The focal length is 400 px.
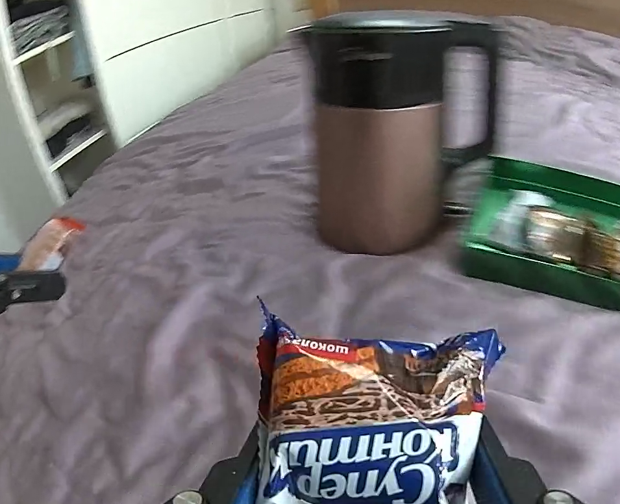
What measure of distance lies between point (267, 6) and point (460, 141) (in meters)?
1.712

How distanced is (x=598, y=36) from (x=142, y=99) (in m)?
1.666

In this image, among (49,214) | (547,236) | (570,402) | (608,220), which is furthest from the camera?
(49,214)

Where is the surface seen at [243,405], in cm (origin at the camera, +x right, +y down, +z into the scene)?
(-5.3, 11.4, 28.6)

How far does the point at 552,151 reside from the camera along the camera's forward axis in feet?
1.751

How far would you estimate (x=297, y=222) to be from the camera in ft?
1.552

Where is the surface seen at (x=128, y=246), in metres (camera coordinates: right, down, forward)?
(-0.245, -0.015, 0.504)

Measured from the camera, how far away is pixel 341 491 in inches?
3.04

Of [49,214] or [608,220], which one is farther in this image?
[49,214]

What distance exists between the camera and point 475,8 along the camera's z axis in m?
1.375

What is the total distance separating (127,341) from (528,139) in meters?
0.635

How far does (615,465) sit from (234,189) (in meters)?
0.538

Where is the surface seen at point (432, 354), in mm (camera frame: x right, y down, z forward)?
(34, 29, 107)

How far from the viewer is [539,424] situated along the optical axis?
219 millimetres

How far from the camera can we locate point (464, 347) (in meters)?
0.109

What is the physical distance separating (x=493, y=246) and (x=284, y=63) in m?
1.053

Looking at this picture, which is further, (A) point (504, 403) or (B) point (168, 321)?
(B) point (168, 321)

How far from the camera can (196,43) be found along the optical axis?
1418 millimetres

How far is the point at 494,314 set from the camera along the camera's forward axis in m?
0.305

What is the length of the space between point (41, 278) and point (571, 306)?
15.91 inches

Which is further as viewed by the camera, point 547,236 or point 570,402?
point 547,236

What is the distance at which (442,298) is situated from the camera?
1.080ft

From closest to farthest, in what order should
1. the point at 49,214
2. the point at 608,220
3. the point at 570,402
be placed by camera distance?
the point at 570,402 < the point at 608,220 < the point at 49,214
